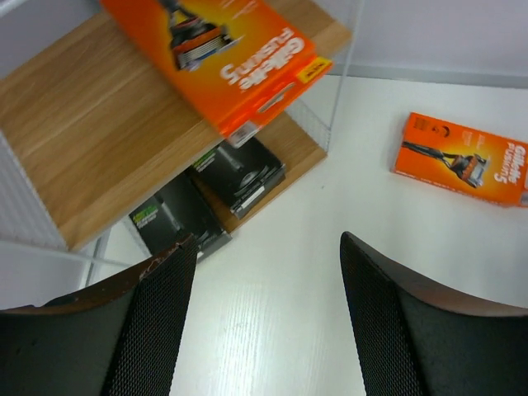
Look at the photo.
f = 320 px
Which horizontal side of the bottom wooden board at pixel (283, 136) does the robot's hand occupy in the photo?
left
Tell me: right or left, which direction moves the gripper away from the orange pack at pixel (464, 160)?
left
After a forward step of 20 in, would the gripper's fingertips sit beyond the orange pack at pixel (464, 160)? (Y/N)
Y.
